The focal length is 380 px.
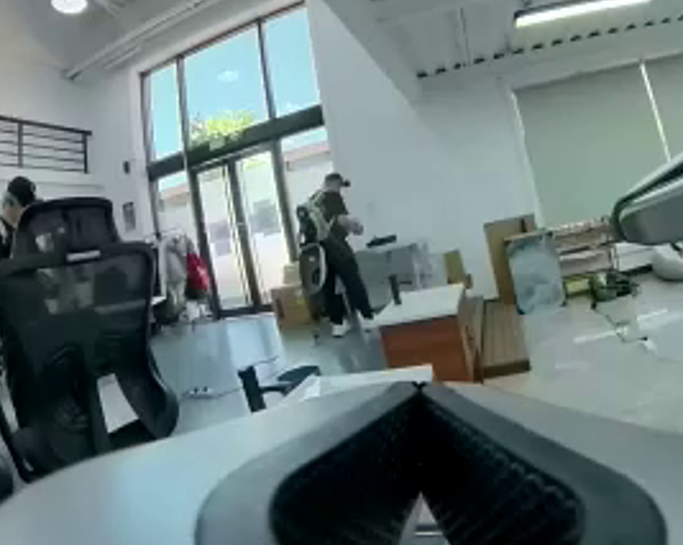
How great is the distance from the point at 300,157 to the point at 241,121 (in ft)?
3.695

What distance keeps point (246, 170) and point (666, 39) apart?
19.597 feet

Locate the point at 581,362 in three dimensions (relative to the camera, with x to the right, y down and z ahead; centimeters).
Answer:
(158.7, 67.6, 231.7)

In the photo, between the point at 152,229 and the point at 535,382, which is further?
the point at 152,229

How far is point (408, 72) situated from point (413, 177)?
1.271m

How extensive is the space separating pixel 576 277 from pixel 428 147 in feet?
7.490

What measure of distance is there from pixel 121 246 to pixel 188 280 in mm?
4950

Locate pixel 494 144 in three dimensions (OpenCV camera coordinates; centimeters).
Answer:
(175.5, -146.1, 402.7)

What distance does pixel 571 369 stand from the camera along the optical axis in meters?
2.256

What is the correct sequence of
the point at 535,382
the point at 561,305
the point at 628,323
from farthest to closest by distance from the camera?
1. the point at 561,305
2. the point at 628,323
3. the point at 535,382

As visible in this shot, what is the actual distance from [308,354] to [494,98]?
11.316 ft

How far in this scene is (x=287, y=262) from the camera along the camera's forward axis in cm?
544.6

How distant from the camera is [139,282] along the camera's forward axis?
4.033ft

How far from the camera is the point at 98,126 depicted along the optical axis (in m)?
5.998

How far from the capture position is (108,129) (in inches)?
234.66

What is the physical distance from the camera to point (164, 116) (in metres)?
5.896

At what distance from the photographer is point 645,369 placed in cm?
189.9

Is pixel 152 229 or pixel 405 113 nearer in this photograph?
pixel 405 113

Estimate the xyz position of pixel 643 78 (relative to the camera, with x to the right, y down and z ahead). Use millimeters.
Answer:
(3626, -2274, 3346)

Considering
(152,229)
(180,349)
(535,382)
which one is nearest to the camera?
(535,382)

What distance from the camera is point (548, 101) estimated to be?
3790mm

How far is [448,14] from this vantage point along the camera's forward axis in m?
2.685

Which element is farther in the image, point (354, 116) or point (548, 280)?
point (354, 116)
